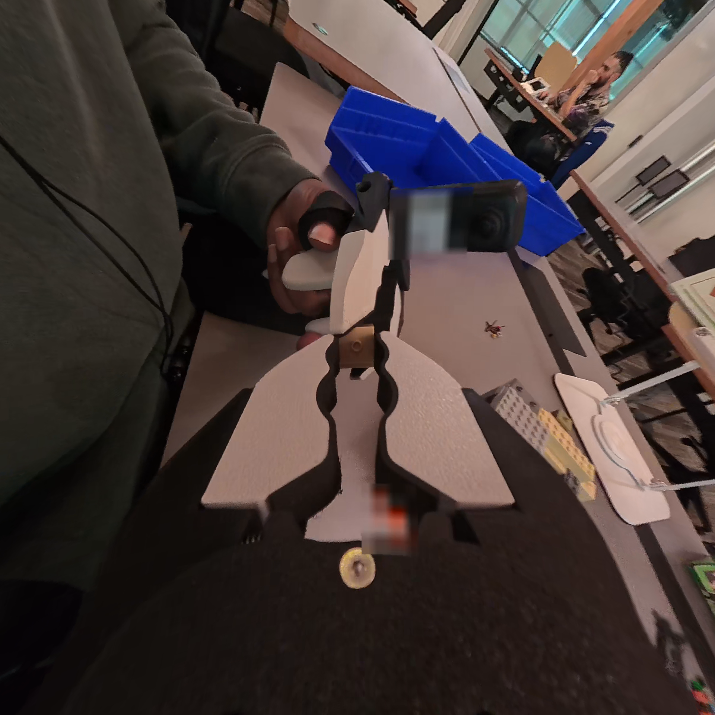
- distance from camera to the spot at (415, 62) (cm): 97.0
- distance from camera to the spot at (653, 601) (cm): 34.9
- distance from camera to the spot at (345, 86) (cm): 67.2
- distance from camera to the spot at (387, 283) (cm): 19.2
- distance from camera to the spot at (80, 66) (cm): 14.3
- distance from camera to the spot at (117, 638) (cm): 4.2
